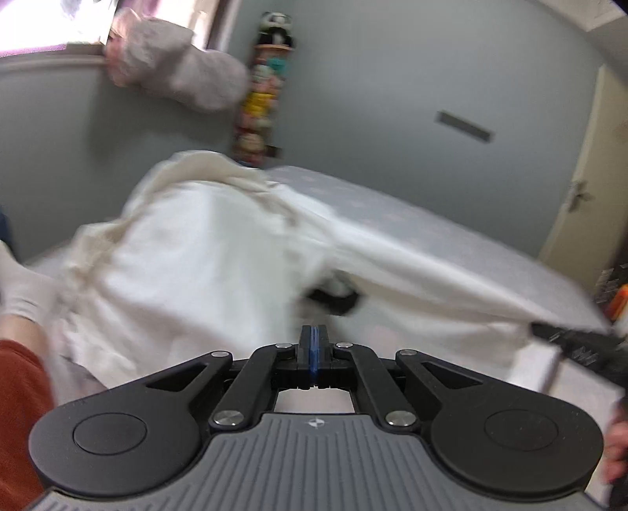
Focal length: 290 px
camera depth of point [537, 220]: 1.67 m
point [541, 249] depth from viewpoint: 1.73 m
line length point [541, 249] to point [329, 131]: 1.86 m
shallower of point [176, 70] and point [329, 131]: point [176, 70]
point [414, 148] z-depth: 1.86 m
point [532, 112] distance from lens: 1.43 m
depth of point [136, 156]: 1.28 m
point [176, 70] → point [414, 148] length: 1.58 m
